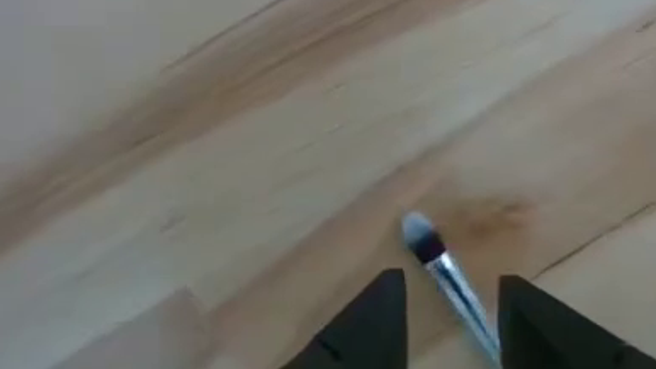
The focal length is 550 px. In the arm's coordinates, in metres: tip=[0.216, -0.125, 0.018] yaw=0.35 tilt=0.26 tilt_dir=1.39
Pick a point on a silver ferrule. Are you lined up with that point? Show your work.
Silver ferrule: at (444, 269)
Going straight down, the gripper lands at: (440, 270)
Error right in the image ≈ 0.000 m
Error up in the image ≈ 0.000 m
Image right, in the arm's axes = (cos(yaw), sin(yaw)) = (cos(0.35), sin(0.35)) = (0.939, 0.343)
Image up, in the arm's axes = (-sin(yaw), cos(yaw)) = (-0.343, 0.939)
Move = error right * image right + error up * image up = 0.000 * (0.939, 0.343) + 0.000 * (-0.343, 0.939) = (0.000, 0.000) m
Goal = tip + move = (0.216, -0.125) + (0.000, 0.000) = (0.216, -0.125) m
Length of the move = sqrt(0.000^2 + 0.000^2) = 0.000 m
Lined up (within 0.02 m)? 0.000 < 0.02, so yes
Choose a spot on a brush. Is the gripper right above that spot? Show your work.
Brush: at (422, 237)
Going straight down, the gripper lands at: (440, 270)
Error right in the image ≈ -0.005 m
Error up in the image ≈ 0.008 m
Image right, in the arm's axes = (cos(yaw), sin(yaw)) = (cos(0.35), sin(0.35)) = (0.939, 0.343)
Image up, in the arm's axes = (-sin(yaw), cos(yaw)) = (-0.343, 0.939)
Move = error right * image right + error up * image up = -0.005 * (0.939, 0.343) + 0.008 * (-0.343, 0.939) = (-0.007, 0.006) m
Goal = tip + move = (0.216, -0.125) + (-0.007, 0.006) = (0.209, -0.119) m
Length of the move = sqrt((-0.007)^2 + 0.006^2) = 0.009 m
Lined up (within 0.02 m)? 0.009 < 0.02, so yes
